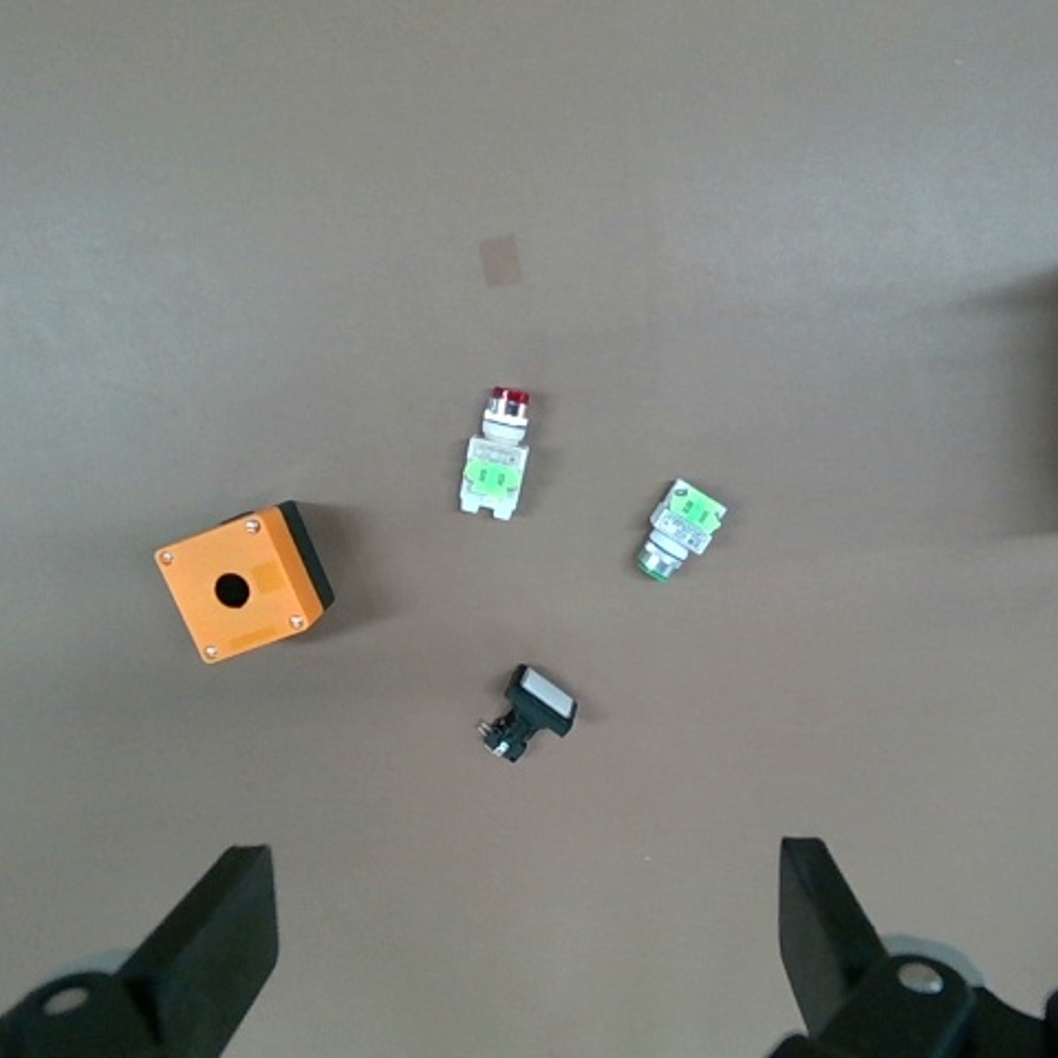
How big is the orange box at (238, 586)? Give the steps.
True span: about 8.7 cm
Endpoints: (180, 610), (315, 556)
Span in pixels = sqrt((315 - 180)^2 + (610 - 556)^2) = 145 px
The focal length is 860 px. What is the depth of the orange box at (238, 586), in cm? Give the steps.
Depth = focal length * true span / span in pixels = 860 * 8.7 / 145 = 51.6 cm
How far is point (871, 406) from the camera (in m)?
0.568
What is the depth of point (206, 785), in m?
0.611
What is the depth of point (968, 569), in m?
0.591
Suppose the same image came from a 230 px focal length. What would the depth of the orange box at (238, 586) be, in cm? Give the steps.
Depth = focal length * true span / span in pixels = 230 * 8.7 / 145 = 13.8 cm
